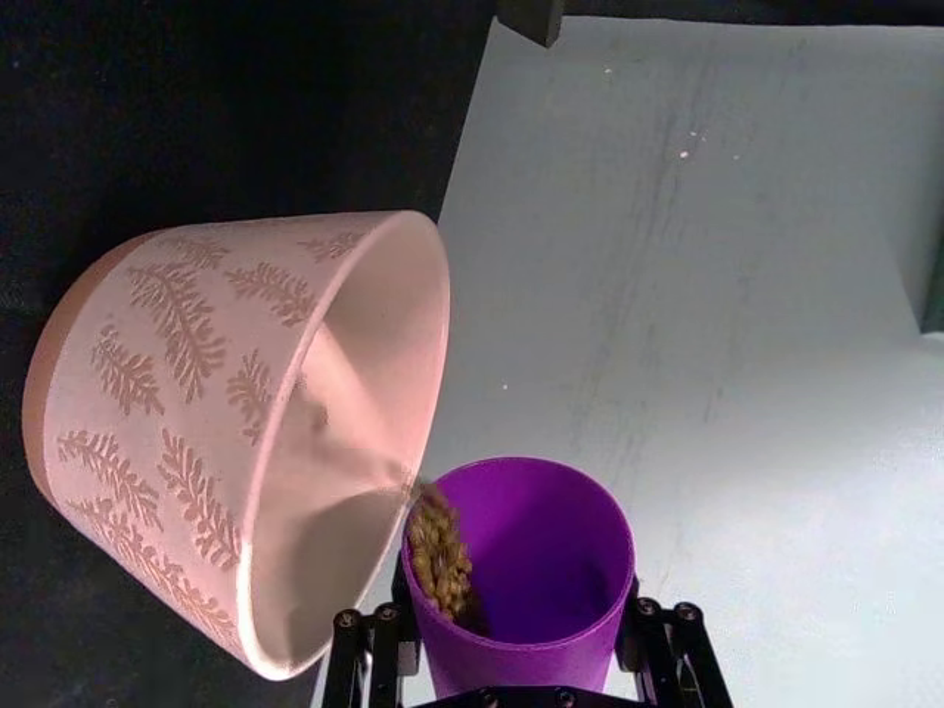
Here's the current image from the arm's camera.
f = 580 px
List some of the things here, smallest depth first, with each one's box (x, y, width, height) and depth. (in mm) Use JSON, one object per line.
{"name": "pink flower pot", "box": [24, 212, 424, 468], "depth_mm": 113}
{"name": "brown dried plant", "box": [226, 350, 47, 95], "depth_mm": 114}
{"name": "brown dried plant", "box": [158, 429, 82, 142], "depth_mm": 115}
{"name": "brown dried plant", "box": [226, 263, 90, 63], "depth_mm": 122}
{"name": "brown dried plant", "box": [91, 324, 74, 92], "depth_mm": 128}
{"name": "brown dried plant", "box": [68, 497, 169, 153], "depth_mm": 129}
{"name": "brown dried plant", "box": [58, 431, 104, 100], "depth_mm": 131}
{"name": "brown dried plant", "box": [128, 263, 98, 140], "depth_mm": 134}
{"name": "brown dried plant", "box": [407, 482, 80, 154], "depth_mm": 136}

